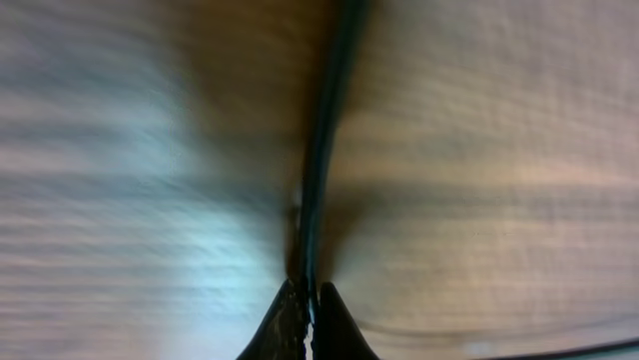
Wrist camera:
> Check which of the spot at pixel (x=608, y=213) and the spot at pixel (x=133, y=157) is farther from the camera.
the spot at pixel (x=608, y=213)
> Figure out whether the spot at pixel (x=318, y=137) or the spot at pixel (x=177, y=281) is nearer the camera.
the spot at pixel (x=318, y=137)
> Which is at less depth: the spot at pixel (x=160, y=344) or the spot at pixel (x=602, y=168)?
the spot at pixel (x=602, y=168)
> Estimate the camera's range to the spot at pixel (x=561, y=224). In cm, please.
roughly 9.7 cm
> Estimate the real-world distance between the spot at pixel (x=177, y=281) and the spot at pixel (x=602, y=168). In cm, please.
roughly 12.2 cm
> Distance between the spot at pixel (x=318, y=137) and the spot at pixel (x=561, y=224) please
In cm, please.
roughly 8.2 cm
